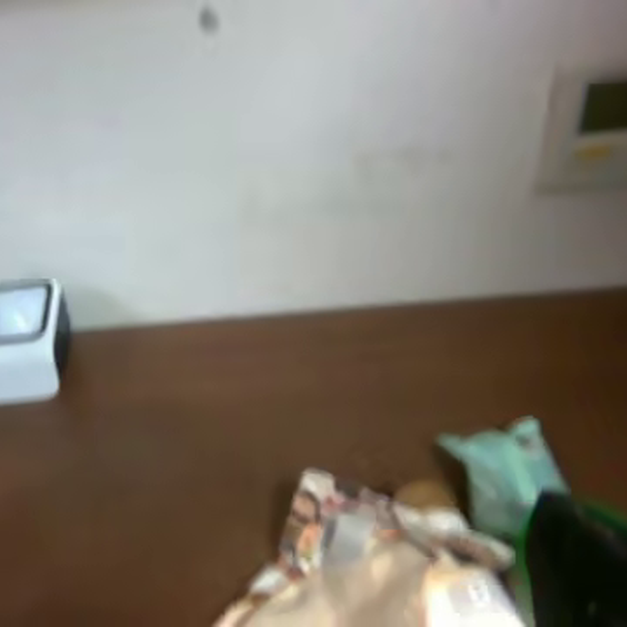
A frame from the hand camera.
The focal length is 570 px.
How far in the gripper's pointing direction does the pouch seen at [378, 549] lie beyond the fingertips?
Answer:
18.6 cm
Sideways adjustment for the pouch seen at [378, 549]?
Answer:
9.0 cm to the right
